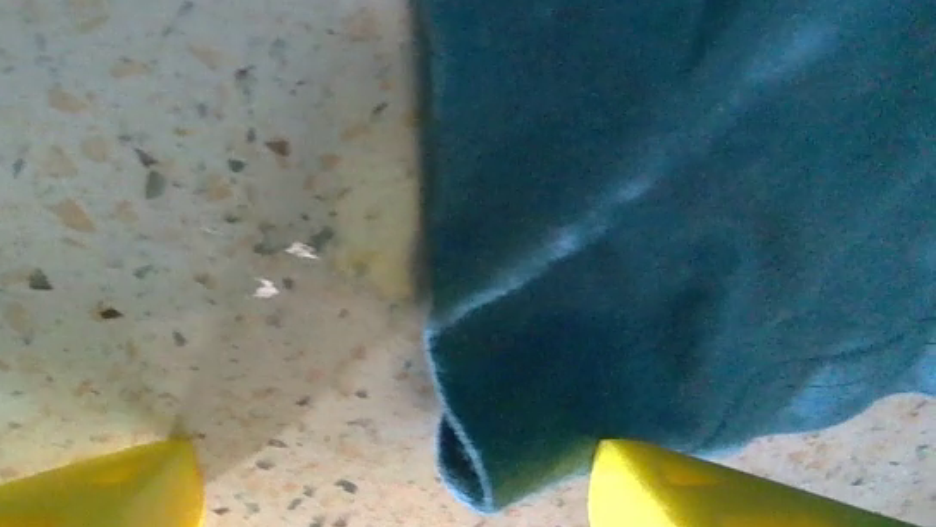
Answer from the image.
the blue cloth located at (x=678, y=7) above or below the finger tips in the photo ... Above.
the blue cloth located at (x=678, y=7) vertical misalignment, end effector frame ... Up by 6.0 cm.
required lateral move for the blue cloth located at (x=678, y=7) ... Right.
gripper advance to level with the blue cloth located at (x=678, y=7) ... 1.4 cm.
